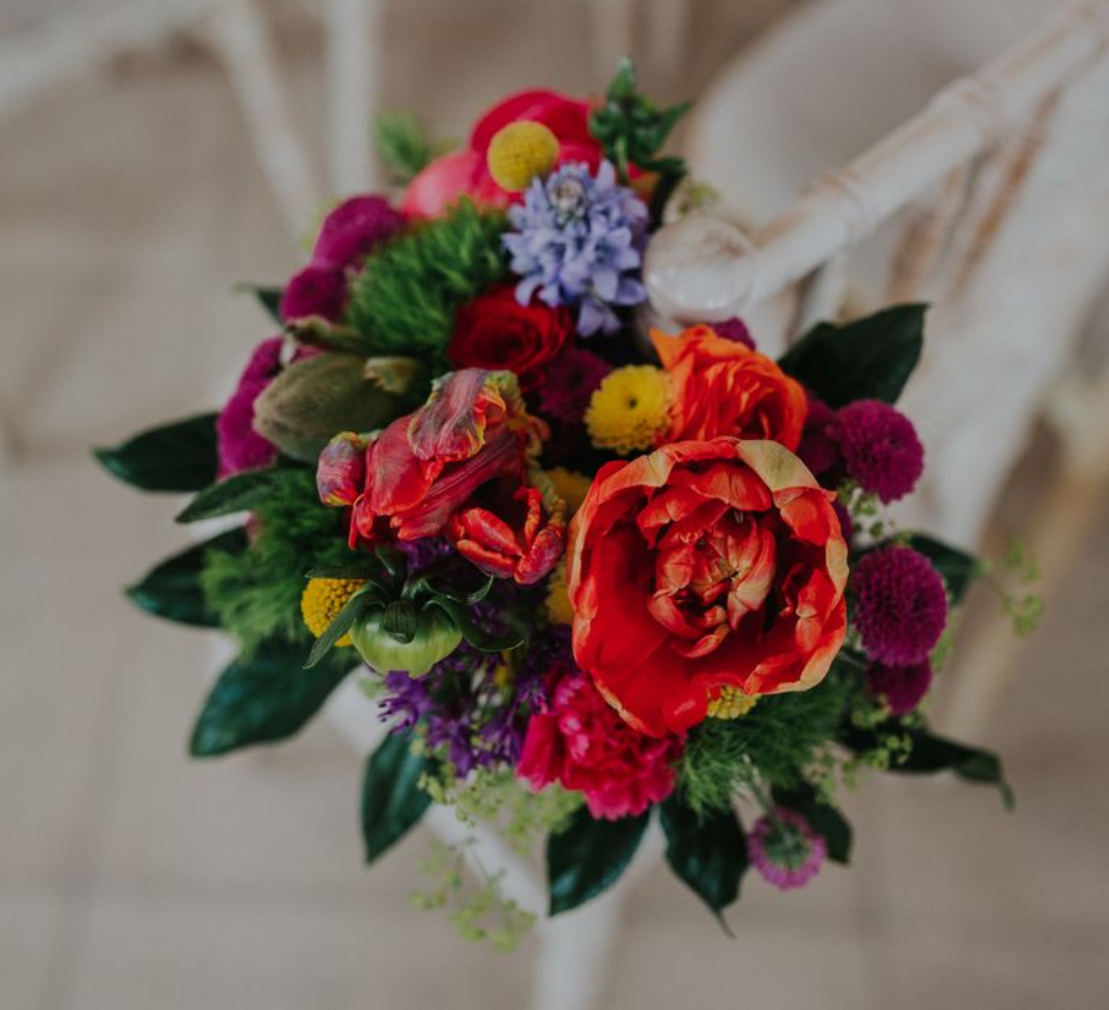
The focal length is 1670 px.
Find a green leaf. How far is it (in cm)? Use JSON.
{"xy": [934, 756], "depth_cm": 56.9}
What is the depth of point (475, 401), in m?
0.450
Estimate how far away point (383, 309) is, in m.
0.527
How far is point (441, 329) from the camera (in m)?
0.526
